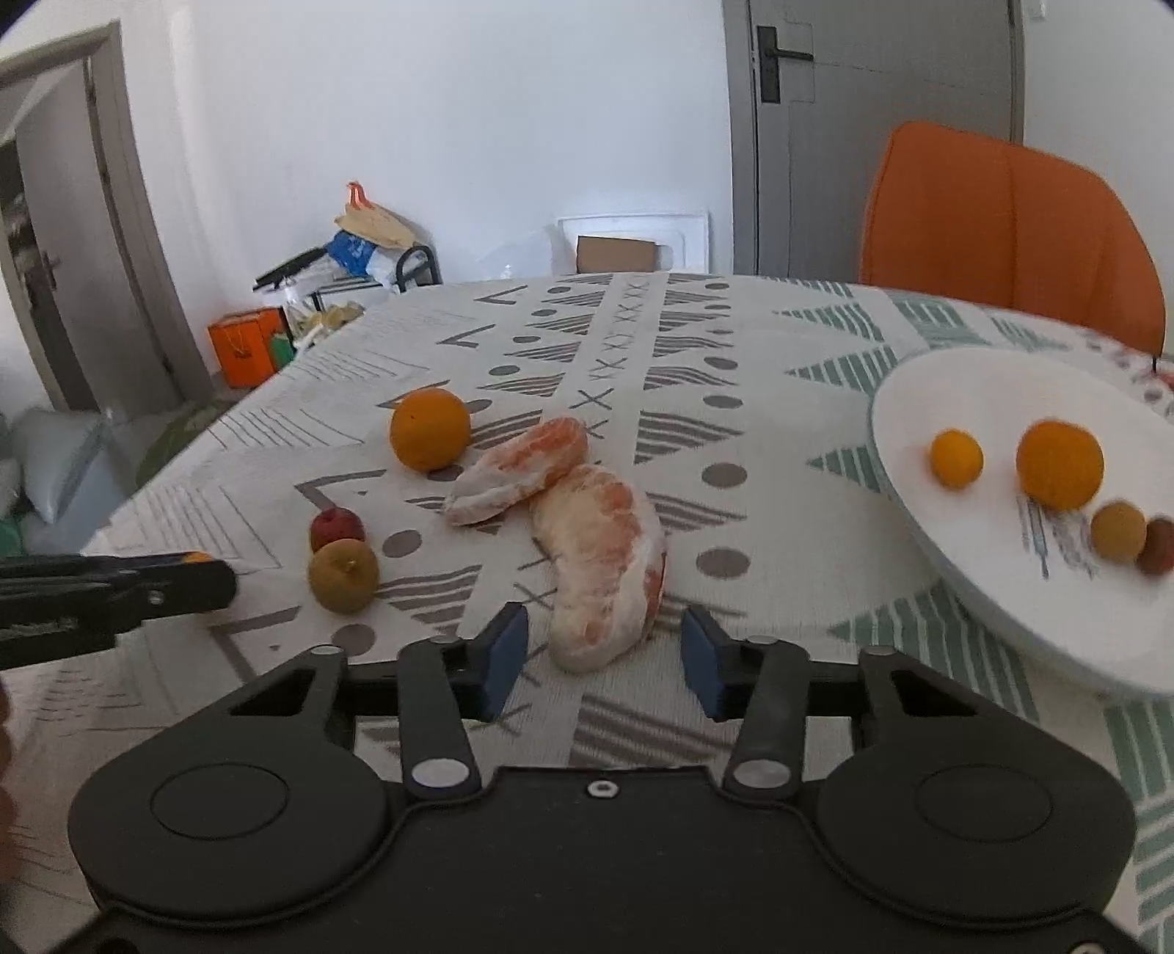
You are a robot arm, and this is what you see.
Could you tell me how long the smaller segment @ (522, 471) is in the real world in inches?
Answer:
2.6
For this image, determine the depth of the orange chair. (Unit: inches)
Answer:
20.0
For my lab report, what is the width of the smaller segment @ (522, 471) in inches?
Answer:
0.9
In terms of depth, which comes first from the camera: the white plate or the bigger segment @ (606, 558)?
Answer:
bigger segment
